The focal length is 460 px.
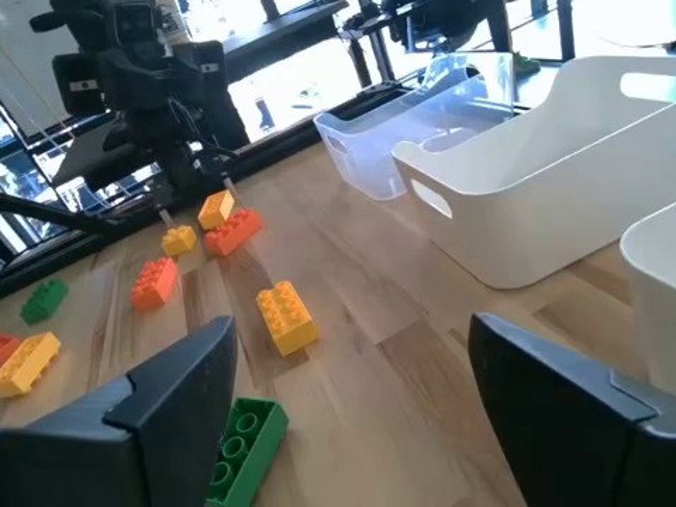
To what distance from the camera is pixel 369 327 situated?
0.338 metres

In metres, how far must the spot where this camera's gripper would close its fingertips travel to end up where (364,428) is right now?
0.178

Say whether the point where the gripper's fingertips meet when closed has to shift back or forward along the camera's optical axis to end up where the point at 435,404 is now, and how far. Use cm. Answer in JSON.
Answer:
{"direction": "forward", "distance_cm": 15.5}

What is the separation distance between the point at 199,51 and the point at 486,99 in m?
0.330

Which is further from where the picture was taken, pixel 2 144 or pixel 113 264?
pixel 2 144

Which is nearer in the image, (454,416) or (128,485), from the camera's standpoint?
(128,485)

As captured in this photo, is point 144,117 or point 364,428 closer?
point 364,428

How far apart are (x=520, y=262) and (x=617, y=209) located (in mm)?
73

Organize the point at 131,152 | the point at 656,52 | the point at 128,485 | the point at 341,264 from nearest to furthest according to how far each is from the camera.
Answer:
the point at 128,485, the point at 341,264, the point at 656,52, the point at 131,152

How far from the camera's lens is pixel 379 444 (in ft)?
0.833

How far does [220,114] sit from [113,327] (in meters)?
0.721

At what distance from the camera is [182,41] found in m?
0.534

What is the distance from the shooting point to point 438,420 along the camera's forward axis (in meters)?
0.255

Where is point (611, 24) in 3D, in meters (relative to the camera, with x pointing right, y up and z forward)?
(0.417, 0.349, 0.714)

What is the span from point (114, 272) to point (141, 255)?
1.62 inches

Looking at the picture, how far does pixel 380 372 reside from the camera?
299mm

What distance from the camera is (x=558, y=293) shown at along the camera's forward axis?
305 mm

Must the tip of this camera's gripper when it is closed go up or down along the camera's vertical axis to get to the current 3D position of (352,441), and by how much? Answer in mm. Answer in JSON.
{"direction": "down", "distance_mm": 89}

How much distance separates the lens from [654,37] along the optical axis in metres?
0.598

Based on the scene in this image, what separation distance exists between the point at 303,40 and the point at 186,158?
1.853 ft

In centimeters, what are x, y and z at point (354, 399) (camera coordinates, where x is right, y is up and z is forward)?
(1.0, -9.1, 28.6)

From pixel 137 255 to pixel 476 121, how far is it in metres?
0.470

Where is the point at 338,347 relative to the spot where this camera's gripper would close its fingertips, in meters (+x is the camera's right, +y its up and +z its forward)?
(-0.005, -0.049, 0.221)

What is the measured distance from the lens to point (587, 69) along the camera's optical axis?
0.392 metres

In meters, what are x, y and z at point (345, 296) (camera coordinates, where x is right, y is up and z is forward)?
(0.006, -0.036, 0.380)

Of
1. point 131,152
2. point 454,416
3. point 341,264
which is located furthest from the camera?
point 131,152

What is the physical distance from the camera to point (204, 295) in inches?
18.05
